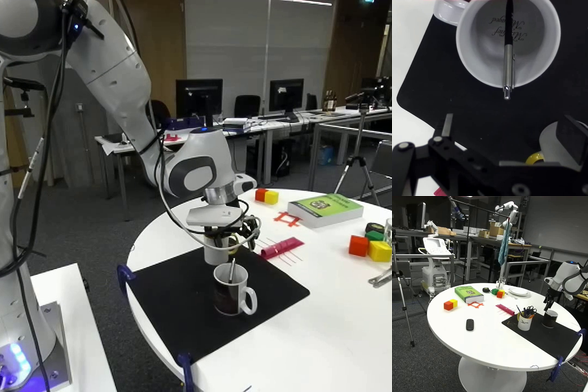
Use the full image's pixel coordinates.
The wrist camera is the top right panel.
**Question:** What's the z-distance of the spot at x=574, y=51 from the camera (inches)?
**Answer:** 10.2 in

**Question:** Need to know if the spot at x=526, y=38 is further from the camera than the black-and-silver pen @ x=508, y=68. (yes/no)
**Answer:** Yes

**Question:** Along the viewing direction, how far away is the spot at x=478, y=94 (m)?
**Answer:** 0.303 m

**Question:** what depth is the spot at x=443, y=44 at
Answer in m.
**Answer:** 0.270 m

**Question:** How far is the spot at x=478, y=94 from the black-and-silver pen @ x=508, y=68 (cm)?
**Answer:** 13.4 cm

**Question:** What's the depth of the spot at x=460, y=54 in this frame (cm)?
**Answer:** 17.7 cm

